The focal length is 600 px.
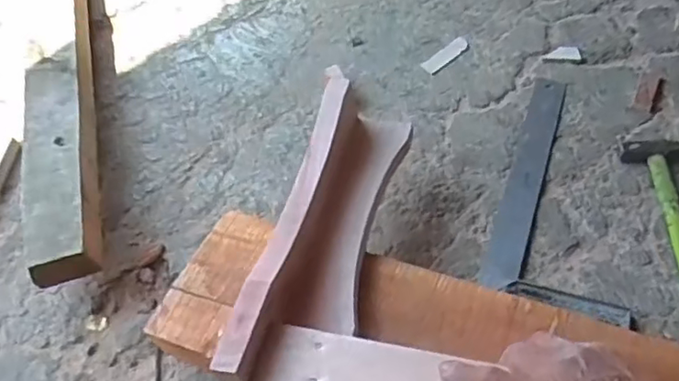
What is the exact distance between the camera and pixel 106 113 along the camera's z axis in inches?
34.30

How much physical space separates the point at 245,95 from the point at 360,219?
0.34 meters

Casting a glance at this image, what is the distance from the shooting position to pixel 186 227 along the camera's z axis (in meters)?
0.74

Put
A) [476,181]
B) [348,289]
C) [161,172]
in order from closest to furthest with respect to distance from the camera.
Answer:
[348,289] < [476,181] < [161,172]

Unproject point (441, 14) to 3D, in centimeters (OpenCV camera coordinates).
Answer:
(15.4, -26.5, 88.5)

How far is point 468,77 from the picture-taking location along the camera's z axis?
80.5 centimetres

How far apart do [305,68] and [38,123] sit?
34.2 centimetres

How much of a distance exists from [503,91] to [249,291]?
0.46 meters

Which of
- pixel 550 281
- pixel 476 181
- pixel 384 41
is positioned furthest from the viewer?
pixel 384 41

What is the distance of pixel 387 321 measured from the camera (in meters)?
0.56

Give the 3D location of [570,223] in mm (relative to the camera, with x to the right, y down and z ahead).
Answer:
(262, 37, 654)

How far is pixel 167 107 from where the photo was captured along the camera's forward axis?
86.1 centimetres

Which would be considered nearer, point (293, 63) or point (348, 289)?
point (348, 289)

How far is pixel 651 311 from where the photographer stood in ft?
1.90

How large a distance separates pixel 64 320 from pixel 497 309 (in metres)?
0.47

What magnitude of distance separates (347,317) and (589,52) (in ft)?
1.72

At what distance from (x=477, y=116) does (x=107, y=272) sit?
19.15 inches

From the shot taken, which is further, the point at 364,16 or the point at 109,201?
the point at 364,16

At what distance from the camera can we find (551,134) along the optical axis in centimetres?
72.5

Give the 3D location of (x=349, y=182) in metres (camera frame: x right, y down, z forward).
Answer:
(0.011, -0.008, 0.633)

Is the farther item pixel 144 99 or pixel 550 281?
pixel 144 99

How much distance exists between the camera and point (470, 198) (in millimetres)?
696

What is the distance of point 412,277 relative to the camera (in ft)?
1.89
